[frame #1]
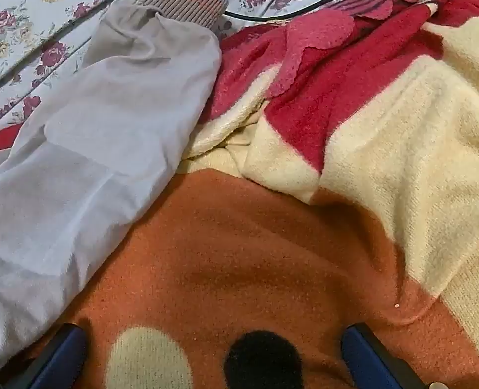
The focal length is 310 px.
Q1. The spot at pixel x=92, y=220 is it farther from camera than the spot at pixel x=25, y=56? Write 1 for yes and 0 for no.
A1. 0

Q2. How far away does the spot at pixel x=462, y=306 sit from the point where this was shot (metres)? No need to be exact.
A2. 0.09

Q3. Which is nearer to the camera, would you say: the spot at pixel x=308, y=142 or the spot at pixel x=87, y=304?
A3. spot at pixel x=87, y=304

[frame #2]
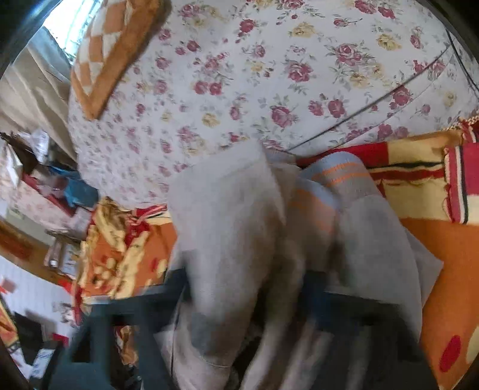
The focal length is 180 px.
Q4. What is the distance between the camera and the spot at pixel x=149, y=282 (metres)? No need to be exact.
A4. 0.31

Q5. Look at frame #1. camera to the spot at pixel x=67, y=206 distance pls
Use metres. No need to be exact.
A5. 0.12

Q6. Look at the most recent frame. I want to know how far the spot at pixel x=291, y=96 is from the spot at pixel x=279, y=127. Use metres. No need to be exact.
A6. 0.04

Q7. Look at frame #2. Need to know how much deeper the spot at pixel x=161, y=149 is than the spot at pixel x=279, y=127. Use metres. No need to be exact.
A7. 0.11

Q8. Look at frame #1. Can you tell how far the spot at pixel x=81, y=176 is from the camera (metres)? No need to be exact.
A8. 0.13

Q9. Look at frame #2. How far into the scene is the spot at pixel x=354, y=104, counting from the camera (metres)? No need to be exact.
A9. 0.15

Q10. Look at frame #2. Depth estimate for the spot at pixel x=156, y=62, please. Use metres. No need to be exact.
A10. 0.22

